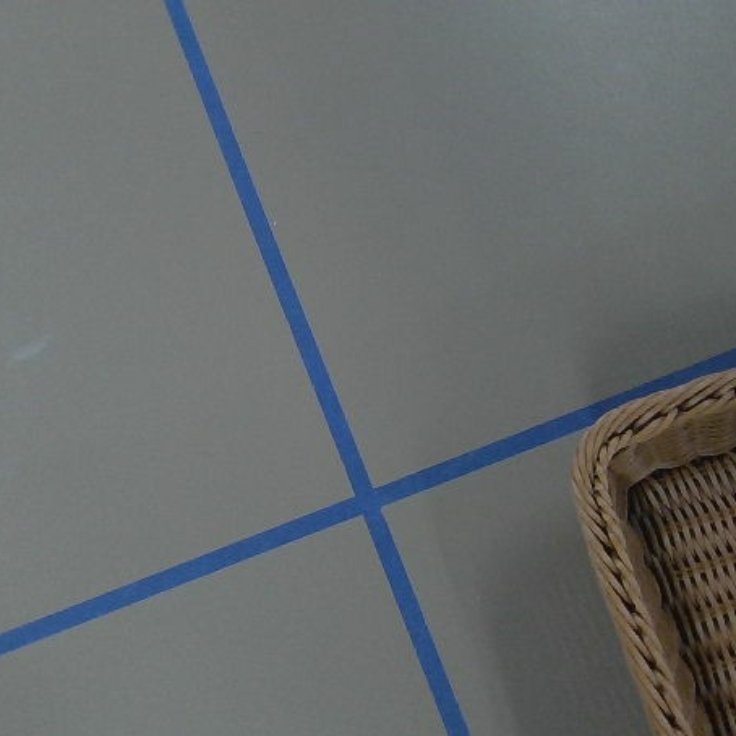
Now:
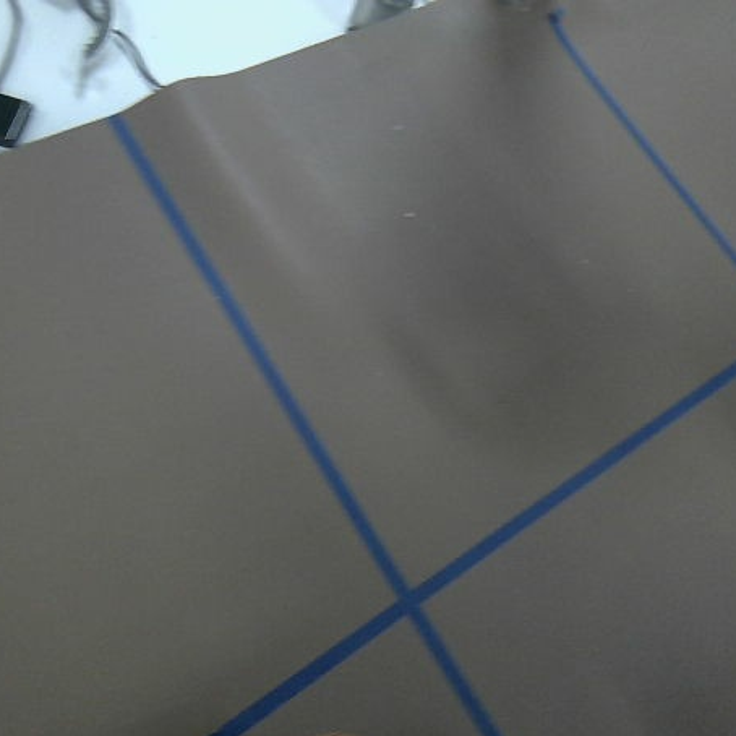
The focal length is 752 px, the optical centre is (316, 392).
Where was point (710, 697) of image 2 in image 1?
out of view
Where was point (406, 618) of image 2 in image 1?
out of view
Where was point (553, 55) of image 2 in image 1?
out of view
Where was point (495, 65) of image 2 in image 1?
out of view
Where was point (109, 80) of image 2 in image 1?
out of view
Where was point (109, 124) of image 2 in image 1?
out of view
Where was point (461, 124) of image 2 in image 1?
out of view
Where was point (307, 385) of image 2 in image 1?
out of view
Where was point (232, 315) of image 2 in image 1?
out of view
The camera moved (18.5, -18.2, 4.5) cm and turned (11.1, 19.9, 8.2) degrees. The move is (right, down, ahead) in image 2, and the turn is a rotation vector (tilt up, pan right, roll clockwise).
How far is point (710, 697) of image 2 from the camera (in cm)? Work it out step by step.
Match in image 1: out of view, so can't triangulate
Depth by eye ≈ 49.5 cm
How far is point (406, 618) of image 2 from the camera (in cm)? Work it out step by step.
Match in image 1: out of view, so can't triangulate
Depth by eye ≈ 46.6 cm
